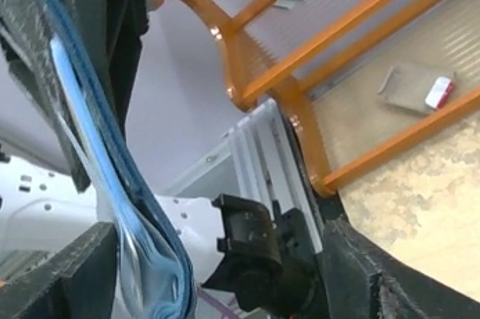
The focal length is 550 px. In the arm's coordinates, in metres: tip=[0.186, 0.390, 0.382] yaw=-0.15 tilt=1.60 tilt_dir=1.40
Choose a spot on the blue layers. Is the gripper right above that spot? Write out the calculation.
Blue layers: pixel (126, 196)
Where the gripper would land: (220, 230)
Offset right in the picture ≈ 0.008 m (measured in the arm's xy plane; from this camera angle, the point appears left of the landing spot)
Offset up in the picture ≈ -0.016 m (measured in the arm's xy plane; from this camera angle, the point appears above the landing spot)
Picture right, in the arm's axes = (cos(yaw), sin(yaw)) = (cos(-0.15), sin(-0.15)) = (0.989, -0.149)
Picture up, in the arm's axes = (-sin(yaw), cos(yaw)) = (0.149, 0.989)
Move = offset right × picture right + offset up × picture up = 0.008 × (0.989, -0.149) + (-0.016) × (0.149, 0.989) = (0.006, -0.017) m
Target = tip + move = (0.186, 0.390) + (0.006, -0.017) = (0.192, 0.373) m
Length of the move = √(0.006² + (-0.017)²) = 0.018 m
Lined up (within 0.02 m)? 0.018 < 0.02, so yes
